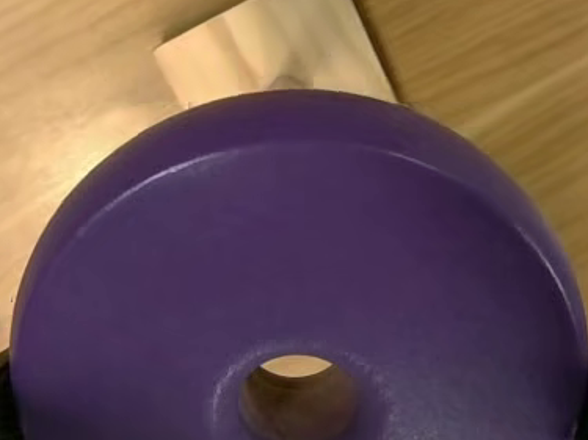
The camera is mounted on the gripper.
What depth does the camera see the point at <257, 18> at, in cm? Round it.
Estimated at 25 centimetres.

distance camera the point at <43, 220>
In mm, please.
I'd say 290 millimetres.

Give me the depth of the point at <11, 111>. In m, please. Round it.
It's about 0.27 metres away.

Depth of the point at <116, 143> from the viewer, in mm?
It's 280 millimetres away.

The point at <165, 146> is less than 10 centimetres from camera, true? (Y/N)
Y

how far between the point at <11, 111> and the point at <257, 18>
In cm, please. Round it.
About 12 centimetres.

